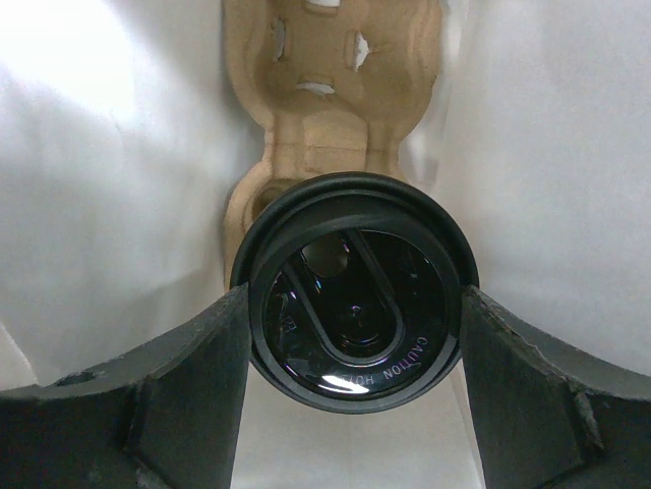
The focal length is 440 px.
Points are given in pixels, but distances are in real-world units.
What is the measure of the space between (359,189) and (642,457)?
103mm

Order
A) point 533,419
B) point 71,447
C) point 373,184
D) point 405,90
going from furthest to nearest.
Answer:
point 405,90 > point 373,184 > point 533,419 > point 71,447

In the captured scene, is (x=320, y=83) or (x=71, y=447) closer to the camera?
(x=71, y=447)

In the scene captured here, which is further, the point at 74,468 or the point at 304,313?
the point at 304,313

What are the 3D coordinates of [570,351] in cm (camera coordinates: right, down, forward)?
(5.0, 2.2, 8.6)

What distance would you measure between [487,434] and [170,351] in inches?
3.21

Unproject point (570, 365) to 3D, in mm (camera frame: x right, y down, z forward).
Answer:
(46, 23, 78)

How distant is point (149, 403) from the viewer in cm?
7.5

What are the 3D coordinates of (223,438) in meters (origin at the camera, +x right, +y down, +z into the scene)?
(-0.026, 0.049, 0.114)

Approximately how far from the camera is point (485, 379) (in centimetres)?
11.4

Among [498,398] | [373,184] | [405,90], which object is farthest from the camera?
[405,90]

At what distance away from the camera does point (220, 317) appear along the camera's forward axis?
0.376ft

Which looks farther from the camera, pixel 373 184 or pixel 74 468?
pixel 373 184

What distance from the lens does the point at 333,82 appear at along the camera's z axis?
0.180 meters

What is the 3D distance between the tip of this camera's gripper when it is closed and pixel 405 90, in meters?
0.087

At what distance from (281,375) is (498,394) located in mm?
74

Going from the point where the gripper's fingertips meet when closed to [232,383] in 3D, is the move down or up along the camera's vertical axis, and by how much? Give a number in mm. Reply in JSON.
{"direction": "down", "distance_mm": 20}

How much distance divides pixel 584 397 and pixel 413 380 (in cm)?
8.7

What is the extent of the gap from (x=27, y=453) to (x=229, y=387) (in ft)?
0.216

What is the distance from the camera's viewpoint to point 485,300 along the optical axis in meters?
0.124

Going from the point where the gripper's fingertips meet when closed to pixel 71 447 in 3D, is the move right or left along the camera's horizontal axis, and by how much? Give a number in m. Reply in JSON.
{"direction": "left", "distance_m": 0.043}

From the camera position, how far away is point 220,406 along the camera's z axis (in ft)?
0.364

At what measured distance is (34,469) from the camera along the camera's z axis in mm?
55

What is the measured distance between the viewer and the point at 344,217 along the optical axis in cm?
13.2

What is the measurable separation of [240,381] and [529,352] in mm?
80

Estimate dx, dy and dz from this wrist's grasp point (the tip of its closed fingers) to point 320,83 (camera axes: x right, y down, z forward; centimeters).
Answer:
(-1.3, -8.3, 3.2)

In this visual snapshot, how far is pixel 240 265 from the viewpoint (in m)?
0.148
